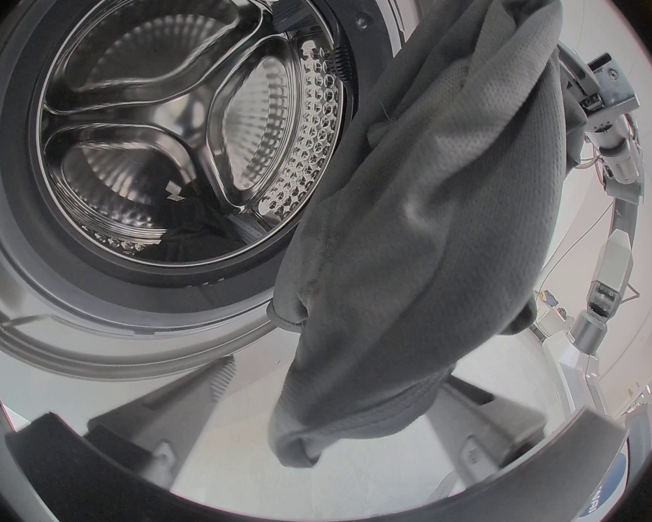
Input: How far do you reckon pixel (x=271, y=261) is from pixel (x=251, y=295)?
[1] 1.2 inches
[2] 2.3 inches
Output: [2] 2.3 inches
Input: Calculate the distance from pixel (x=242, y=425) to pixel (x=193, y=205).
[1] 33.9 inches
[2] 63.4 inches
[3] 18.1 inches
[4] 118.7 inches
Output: [3] 18.1 inches
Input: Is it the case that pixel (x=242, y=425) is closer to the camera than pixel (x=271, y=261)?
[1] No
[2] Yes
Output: [1] No
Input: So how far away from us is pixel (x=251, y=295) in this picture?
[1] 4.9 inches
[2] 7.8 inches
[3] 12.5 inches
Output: [2] 7.8 inches
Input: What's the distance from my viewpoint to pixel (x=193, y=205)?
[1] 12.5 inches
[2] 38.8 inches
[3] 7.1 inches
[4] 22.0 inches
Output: [1] 12.5 inches
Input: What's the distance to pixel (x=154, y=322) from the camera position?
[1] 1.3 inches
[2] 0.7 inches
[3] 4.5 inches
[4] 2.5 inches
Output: [3] 4.5 inches
